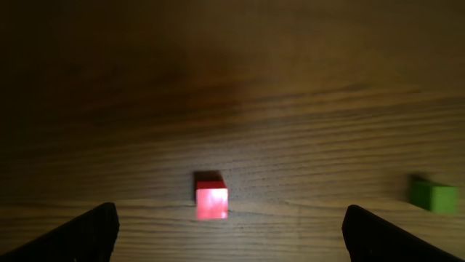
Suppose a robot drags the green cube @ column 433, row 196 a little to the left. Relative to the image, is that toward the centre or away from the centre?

toward the centre

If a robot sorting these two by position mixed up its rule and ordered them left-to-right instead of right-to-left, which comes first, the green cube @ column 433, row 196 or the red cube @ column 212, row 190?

the red cube

